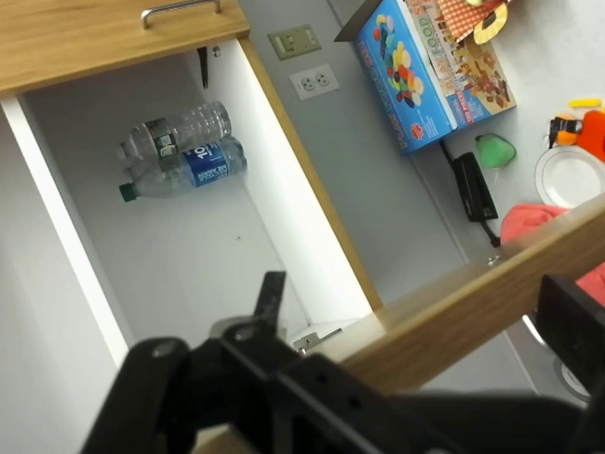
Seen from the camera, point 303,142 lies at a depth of 104.0 centimeters.
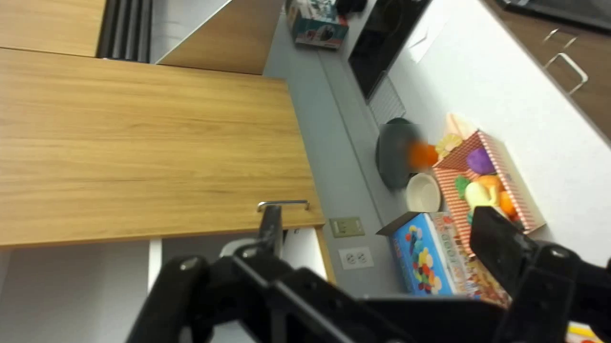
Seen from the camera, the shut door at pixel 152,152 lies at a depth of 67.5 centimeters.
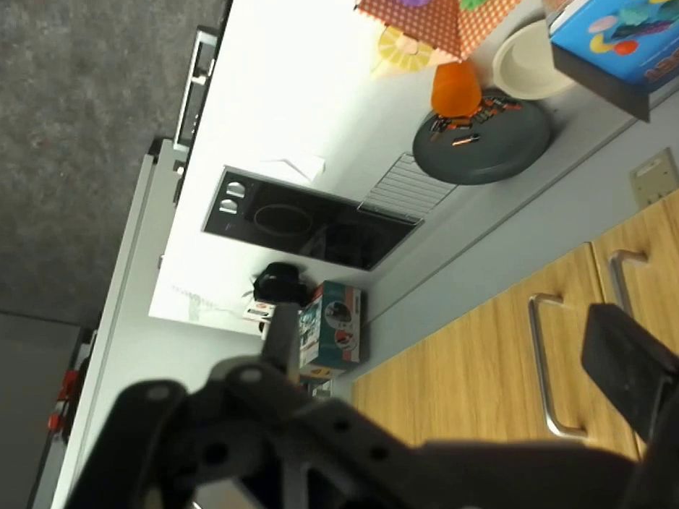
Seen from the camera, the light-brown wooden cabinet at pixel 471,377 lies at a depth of 48.9 centimeters.
